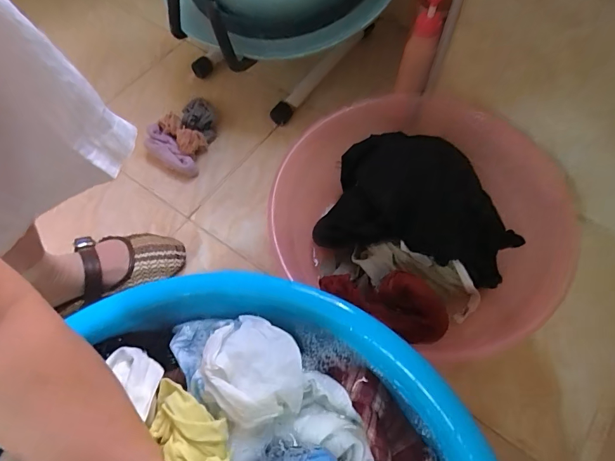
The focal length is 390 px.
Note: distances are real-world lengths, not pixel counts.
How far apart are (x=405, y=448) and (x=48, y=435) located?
284 millimetres

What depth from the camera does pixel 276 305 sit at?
15.02 inches

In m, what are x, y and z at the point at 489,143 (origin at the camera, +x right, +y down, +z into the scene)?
(0.246, -0.118, 0.527)

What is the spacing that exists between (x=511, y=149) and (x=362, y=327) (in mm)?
344

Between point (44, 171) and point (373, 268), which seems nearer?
point (44, 171)

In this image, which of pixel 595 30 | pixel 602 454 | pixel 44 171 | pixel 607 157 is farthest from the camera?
pixel 607 157

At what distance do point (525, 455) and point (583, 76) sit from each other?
44.3 centimetres

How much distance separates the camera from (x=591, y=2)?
37.4cm

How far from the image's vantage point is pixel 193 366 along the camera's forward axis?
0.37 meters

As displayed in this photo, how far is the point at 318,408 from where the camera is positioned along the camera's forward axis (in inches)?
14.10

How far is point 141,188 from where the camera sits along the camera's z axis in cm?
65.0

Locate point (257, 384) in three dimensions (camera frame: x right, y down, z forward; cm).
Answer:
(-4.1, 12.8, 32.4)

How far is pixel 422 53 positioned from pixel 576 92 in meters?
0.22

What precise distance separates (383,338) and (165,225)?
15.85 inches

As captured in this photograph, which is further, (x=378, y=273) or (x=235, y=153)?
(x=235, y=153)

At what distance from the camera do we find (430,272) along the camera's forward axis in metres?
0.48

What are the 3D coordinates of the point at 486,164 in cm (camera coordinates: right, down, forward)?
(25.3, -9.3, 55.0)

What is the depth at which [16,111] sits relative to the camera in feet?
0.95

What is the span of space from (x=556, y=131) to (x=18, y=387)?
624 mm

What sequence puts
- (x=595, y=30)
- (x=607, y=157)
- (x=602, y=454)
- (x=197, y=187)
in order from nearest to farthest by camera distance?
(x=595, y=30)
(x=602, y=454)
(x=607, y=157)
(x=197, y=187)

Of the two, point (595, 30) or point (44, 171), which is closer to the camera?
point (44, 171)

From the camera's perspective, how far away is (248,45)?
56.3 centimetres

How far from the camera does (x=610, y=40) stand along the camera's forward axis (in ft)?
1.29
